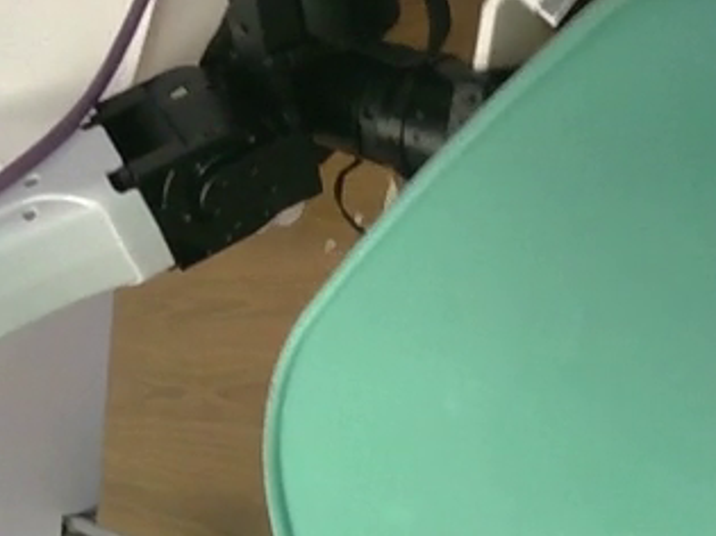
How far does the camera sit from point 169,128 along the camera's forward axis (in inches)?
14.33

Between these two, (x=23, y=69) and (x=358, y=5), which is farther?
(x=23, y=69)

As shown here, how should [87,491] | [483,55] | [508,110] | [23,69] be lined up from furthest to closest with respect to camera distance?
[87,491]
[23,69]
[483,55]
[508,110]

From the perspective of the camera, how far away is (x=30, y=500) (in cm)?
89.5

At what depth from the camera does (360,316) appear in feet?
0.632

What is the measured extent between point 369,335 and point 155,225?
0.644ft

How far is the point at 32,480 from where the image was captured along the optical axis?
2.937 feet

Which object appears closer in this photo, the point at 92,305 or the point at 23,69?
the point at 23,69

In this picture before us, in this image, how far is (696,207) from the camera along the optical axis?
0.138 m

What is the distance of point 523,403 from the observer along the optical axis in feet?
0.533

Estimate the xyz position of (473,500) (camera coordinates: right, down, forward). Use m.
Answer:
(0.022, 0.044, 0.173)

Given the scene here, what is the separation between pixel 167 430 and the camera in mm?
785

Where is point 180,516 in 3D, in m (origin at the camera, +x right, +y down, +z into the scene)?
(-0.145, 0.203, 0.754)

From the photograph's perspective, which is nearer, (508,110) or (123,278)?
(508,110)

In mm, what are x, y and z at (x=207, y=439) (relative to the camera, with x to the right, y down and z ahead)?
(-120, 136, 731)

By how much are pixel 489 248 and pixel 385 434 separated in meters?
0.048

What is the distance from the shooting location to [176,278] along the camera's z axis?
0.798 meters

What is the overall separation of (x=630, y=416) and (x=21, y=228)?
0.895 feet

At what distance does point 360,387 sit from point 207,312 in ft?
1.869

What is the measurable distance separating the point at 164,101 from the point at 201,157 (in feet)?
0.114

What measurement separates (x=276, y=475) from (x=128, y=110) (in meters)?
0.214

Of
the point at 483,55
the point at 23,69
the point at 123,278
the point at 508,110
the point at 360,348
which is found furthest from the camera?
the point at 23,69

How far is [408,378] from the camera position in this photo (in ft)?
0.602
